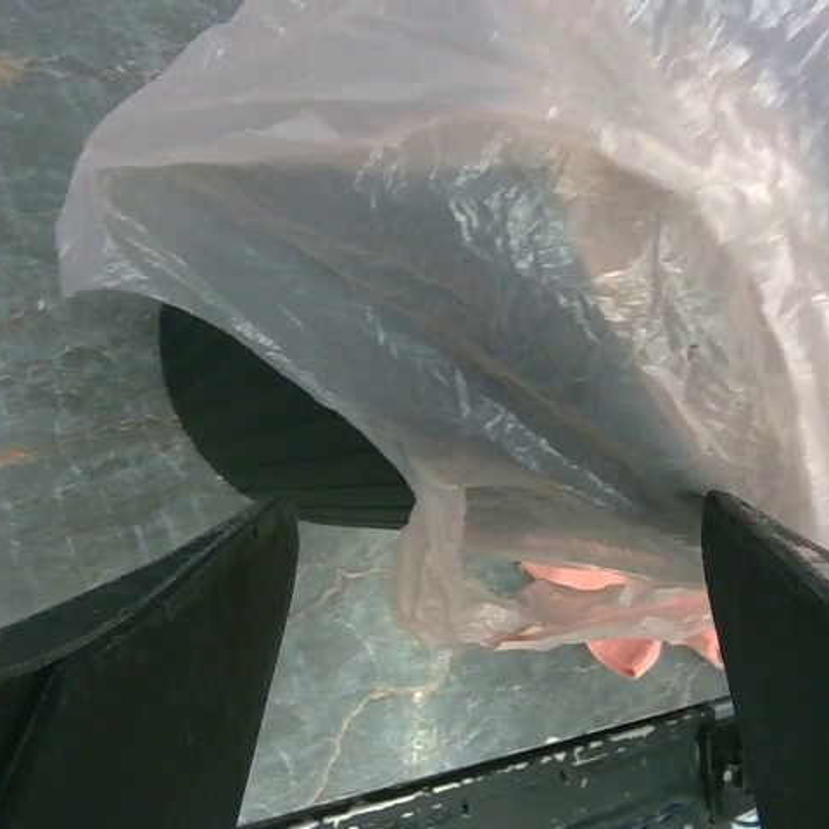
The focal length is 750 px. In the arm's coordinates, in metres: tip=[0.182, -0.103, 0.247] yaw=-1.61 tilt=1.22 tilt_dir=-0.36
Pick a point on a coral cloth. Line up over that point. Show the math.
Coral cloth: pixel (629, 655)
Spot straight below the gripper: (141, 552)
Gap right in the picture ~ 0.305 m
Gap up in the picture ~ -0.062 m
Picture right, in the arm's axes = (cos(yaw), sin(yaw)) = (cos(-1.61), sin(-1.61)) = (-0.039, -0.999)
Picture up, in the arm's axes = (-sin(yaw), cos(yaw)) = (0.999, -0.039)
Move = gap right * picture right + gap up * picture up = 0.305 * (-0.039, -0.999) + (-0.062) * (0.999, -0.039) = (-0.074, -0.302) m
Target = tip + move = (0.182, -0.103) + (-0.074, -0.302) = (0.108, -0.405) m
Length of the move = sqrt((-0.074)**2 + (-0.302)**2) = 0.311 m
Lined up before the move (within 0.02 m)? 0.311 >= 0.02, so no
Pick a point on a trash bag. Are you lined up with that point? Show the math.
Trash bag: pixel (658, 249)
Spot straight below the gripper: (141, 552)
Gap right in the picture ~ 0.004 m
Gap up in the picture ~ 0.043 m
Picture right, in the arm's axes = (cos(yaw), sin(yaw)) = (cos(-1.61), sin(-1.61)) = (-0.039, -0.999)
Picture up, in the arm's axes = (-sin(yaw), cos(yaw)) = (0.999, -0.039)
Move = gap right * picture right + gap up * picture up = 0.004 * (-0.039, -0.999) + 0.043 * (0.999, -0.039) = (0.043, -0.006) m
Target = tip + move = (0.182, -0.103) + (0.043, -0.006) = (0.225, -0.109) m
Length of the move = sqrt(0.043**2 + (-0.006)**2) = 0.043 m
Lined up (within 0.02 m)? 0.043 >= 0.02, so no
